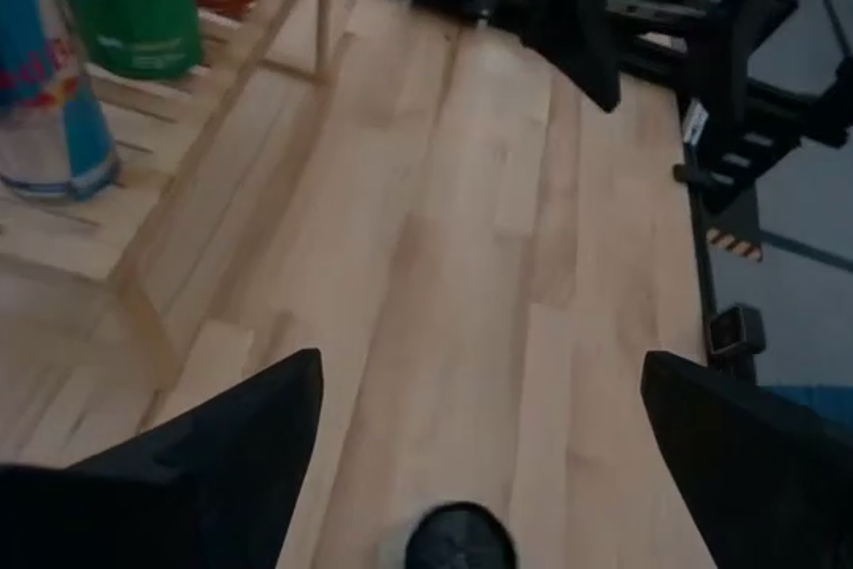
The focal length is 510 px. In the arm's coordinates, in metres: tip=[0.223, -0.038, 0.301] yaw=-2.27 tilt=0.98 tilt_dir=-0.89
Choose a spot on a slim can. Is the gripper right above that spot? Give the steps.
Slim can: pixel (13, 79)
Spot straight below the gripper: (343, 559)
Gap right in the picture ≈ -0.167 m
Gap up in the picture ≈ 0.130 m
Picture right, in the arm's axes = (cos(yaw), sin(yaw)) = (cos(-2.27), sin(-2.27)) = (-0.644, -0.765)
Picture up, in the arm's axes = (-sin(yaw), cos(yaw)) = (0.765, -0.644)
Move = gap right × picture right + gap up × picture up = -0.167 × (-0.644, -0.765) + 0.130 × (0.765, -0.644) = (0.207, 0.044) m
New position = tip + move = (0.223, -0.038) + (0.207, 0.044) = (0.430, 0.006) m
Length of the move = √(0.207² + 0.044²) = 0.212 m
Lined up (within 0.02 m)? 0.212 ≥ 0.02, so no
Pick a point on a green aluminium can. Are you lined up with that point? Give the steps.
Green aluminium can: pixel (139, 32)
Spot straight below the gripper: (343, 559)
Gap right in the picture ≈ -0.157 m
Gap up in the picture ≈ 0.221 m
Picture right, in the arm's axes = (cos(yaw), sin(yaw)) = (cos(-2.27), sin(-2.27)) = (-0.644, -0.765)
Picture up, in the arm's axes = (-sin(yaw), cos(yaw)) = (0.765, -0.644)
Move = gap right × picture right + gap up × picture up = -0.157 × (-0.644, -0.765) + 0.221 × (0.765, -0.644) = (0.270, -0.022) m
New position = tip + move = (0.223, -0.038) + (0.270, -0.022) = (0.493, -0.060) m
Length of the move = √(0.270² + (-0.022)²) = 0.271 m
Lined up (within 0.02 m)? 0.271 ≥ 0.02, so no
